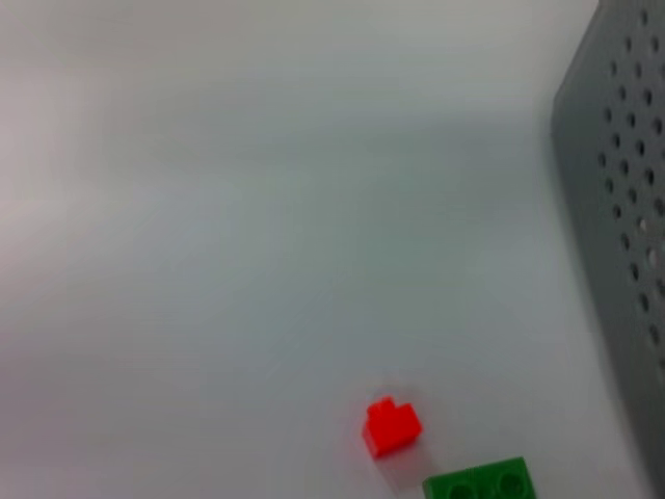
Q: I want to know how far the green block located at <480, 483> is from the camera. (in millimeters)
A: Roughly 193 mm.
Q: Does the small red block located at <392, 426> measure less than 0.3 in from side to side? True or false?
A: False.
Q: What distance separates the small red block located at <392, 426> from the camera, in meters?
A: Roughly 0.195 m.
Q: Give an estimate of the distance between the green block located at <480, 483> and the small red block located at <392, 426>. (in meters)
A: Roughly 0.031 m.
